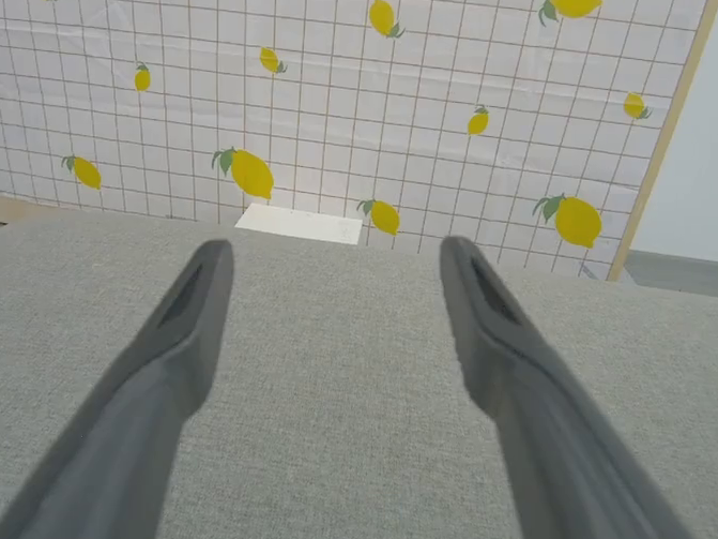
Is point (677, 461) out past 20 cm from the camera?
Yes
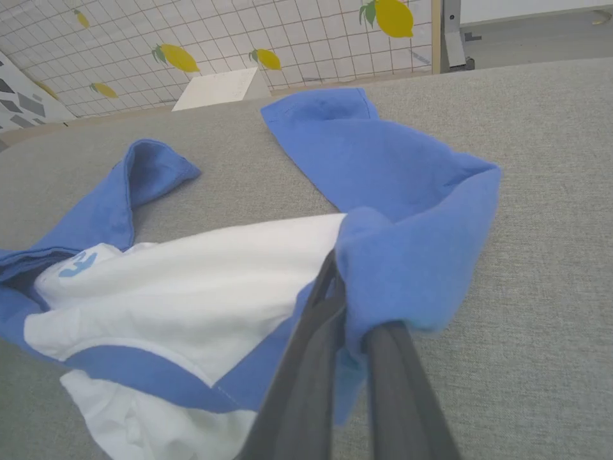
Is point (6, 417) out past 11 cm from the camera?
Yes
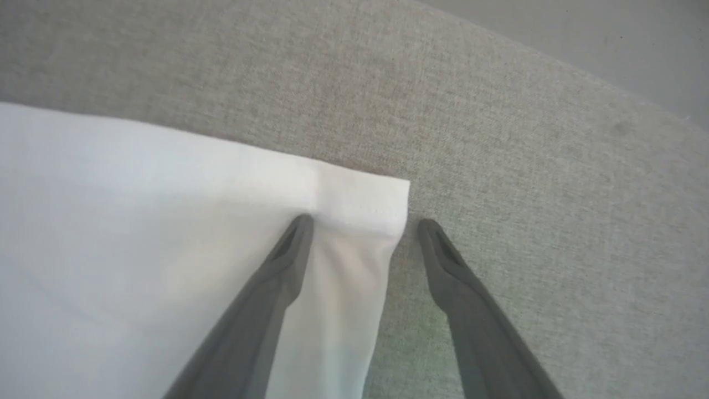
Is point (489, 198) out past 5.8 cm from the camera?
Yes
